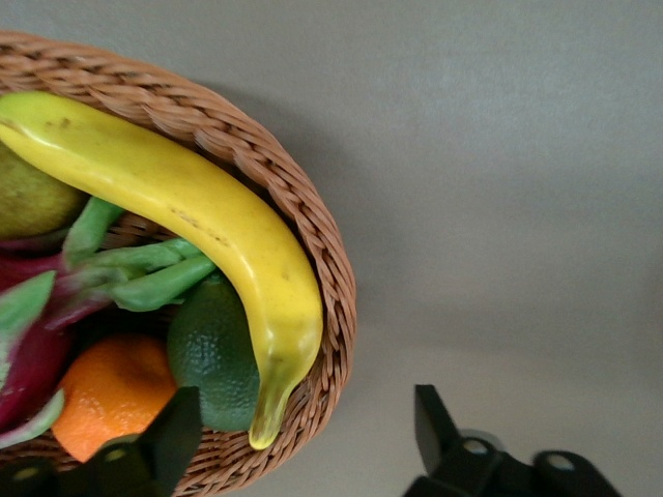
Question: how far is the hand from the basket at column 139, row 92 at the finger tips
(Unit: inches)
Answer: 5.7 inches

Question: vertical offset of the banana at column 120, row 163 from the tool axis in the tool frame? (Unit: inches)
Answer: Up: 3.8 inches

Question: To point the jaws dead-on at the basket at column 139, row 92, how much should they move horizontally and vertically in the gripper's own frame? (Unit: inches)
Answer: Left: 2.8 inches, up: 4.9 inches

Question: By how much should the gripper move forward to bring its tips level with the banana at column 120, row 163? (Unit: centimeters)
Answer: 2.7 centimeters

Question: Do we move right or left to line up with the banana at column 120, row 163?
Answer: Left

